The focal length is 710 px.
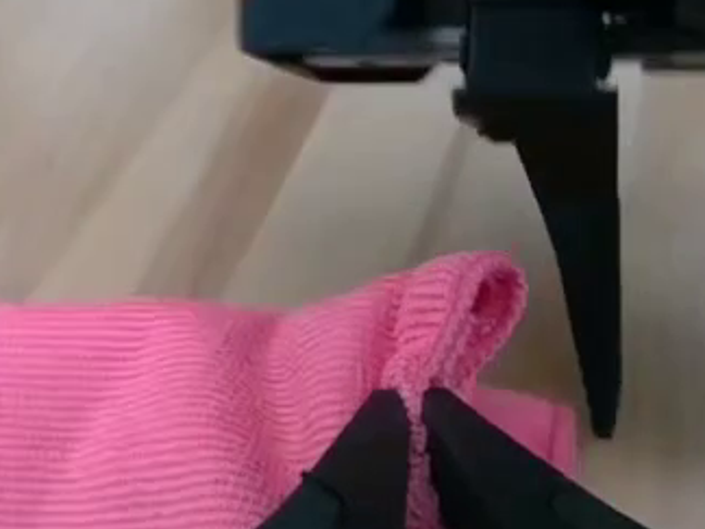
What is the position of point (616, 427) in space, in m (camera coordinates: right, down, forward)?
(0.059, 0.037, 0.157)

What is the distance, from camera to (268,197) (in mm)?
199

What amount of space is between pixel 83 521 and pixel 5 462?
23 millimetres

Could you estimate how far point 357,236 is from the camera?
19.1cm

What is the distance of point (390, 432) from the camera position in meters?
0.086

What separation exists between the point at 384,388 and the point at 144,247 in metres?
0.107

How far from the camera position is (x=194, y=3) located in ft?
0.839

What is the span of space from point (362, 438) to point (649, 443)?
0.323 ft

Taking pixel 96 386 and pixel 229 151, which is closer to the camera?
pixel 96 386

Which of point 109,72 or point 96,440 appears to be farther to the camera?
point 109,72

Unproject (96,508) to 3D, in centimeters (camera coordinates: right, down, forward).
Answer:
(-4.9, 4.6, 13.0)

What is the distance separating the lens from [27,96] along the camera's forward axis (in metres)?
0.225

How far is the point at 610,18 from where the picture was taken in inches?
5.19

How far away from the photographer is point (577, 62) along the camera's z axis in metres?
0.129

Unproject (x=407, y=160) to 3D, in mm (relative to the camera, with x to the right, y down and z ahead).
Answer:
(16, -30, 208)

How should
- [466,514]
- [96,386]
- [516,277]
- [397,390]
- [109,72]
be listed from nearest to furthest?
1. [466,514]
2. [397,390]
3. [516,277]
4. [96,386]
5. [109,72]

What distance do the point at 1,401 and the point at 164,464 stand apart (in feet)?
0.142

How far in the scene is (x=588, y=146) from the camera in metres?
0.134

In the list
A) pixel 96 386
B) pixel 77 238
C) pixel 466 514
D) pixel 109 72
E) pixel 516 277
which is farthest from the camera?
pixel 109 72

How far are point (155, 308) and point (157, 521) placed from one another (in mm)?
50

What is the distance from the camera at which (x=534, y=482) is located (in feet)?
0.236

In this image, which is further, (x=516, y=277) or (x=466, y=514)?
(x=516, y=277)

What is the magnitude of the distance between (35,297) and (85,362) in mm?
38
